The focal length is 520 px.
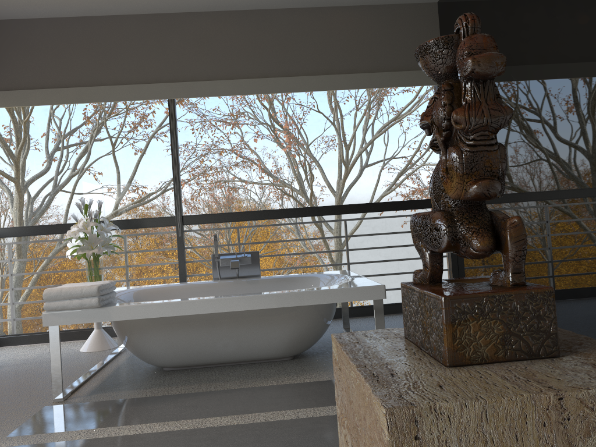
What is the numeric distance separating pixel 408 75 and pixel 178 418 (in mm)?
3822

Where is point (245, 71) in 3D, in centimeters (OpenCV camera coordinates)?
(-50, -139, 490)

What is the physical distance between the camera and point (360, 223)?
18814 mm

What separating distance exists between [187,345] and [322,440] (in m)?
1.39

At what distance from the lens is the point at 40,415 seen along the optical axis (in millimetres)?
2663

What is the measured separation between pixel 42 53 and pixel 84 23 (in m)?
0.47

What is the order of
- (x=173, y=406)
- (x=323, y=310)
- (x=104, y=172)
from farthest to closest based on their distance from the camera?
(x=104, y=172) > (x=323, y=310) > (x=173, y=406)

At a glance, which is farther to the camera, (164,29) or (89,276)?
(164,29)

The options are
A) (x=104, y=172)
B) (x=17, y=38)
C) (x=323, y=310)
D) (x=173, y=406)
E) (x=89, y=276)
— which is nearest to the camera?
(x=173, y=406)

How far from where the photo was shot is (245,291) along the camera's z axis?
161 inches

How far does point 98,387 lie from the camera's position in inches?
123

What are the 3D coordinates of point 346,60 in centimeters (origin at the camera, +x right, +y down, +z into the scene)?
(47, -152, 498)

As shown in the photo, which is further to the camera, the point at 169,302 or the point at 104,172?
the point at 104,172

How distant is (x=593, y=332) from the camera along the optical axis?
2984 mm

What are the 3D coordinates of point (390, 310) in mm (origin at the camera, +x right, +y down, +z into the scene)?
(891, 885, 4956)

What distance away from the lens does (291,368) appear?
10.6 feet

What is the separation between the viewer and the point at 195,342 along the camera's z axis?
10.6 ft

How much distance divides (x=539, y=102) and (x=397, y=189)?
3.53 m

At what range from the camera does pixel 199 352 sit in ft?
10.7

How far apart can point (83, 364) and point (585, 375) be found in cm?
386

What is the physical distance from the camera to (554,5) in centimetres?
314

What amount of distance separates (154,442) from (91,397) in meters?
0.92

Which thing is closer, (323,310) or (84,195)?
(323,310)
